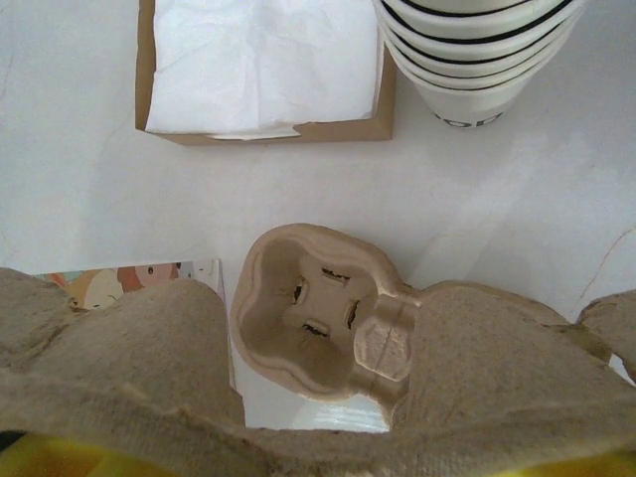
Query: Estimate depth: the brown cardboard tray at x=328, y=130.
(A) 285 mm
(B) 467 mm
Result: A
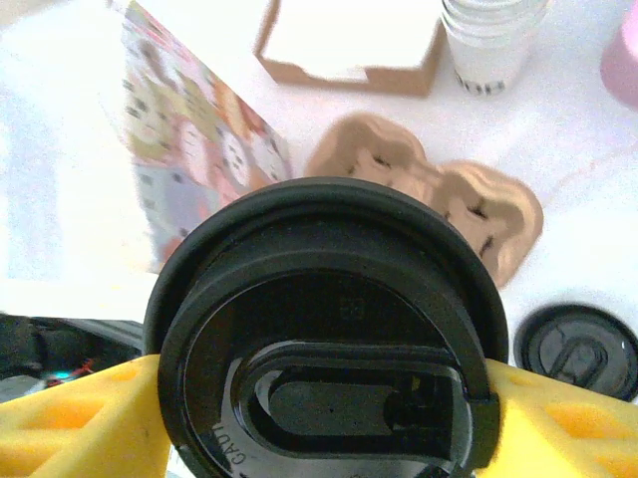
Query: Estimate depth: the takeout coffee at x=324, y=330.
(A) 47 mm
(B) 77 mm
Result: B
